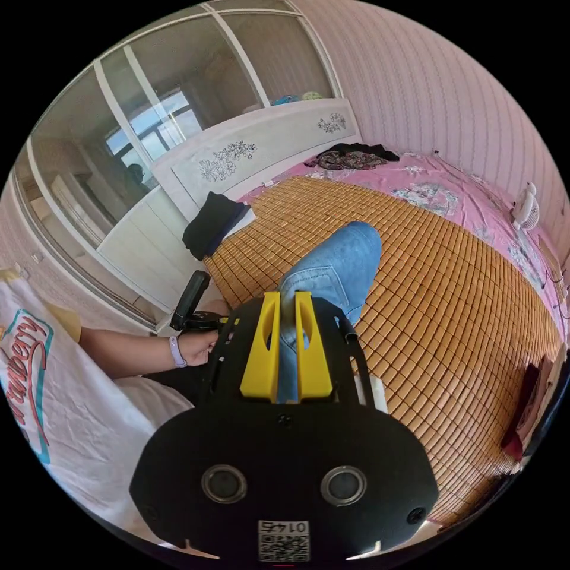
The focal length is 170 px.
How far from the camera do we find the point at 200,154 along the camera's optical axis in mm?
748

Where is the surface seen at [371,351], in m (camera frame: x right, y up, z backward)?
(0.196, -0.139, -0.339)

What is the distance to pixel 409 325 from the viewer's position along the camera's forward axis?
0.341 metres

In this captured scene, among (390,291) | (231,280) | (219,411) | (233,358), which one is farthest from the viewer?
(231,280)

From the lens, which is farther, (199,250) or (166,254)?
(166,254)

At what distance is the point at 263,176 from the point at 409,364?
1.352 meters

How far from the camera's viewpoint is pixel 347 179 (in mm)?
816

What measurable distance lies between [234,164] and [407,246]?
44.57 inches

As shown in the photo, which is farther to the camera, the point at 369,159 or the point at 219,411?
the point at 369,159

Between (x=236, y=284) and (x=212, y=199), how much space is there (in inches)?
20.86

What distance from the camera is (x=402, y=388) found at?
272mm

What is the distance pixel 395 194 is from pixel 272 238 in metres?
0.645

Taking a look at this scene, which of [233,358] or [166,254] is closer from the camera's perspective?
[233,358]

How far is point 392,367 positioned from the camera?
30.6 cm

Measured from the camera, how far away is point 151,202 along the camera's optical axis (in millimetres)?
778

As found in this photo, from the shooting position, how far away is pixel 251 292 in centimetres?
55.0

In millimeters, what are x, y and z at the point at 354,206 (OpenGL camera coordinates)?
(301, 376, -647)

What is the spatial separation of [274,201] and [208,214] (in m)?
0.373

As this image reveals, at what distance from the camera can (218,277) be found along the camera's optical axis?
655mm

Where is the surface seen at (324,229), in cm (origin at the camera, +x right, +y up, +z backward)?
(14.7, 24.2, -61.6)

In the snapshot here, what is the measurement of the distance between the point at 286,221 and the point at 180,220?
0.798 meters

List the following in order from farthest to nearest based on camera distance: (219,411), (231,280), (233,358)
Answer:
(231,280)
(233,358)
(219,411)

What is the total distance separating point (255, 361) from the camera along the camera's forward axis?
69 mm
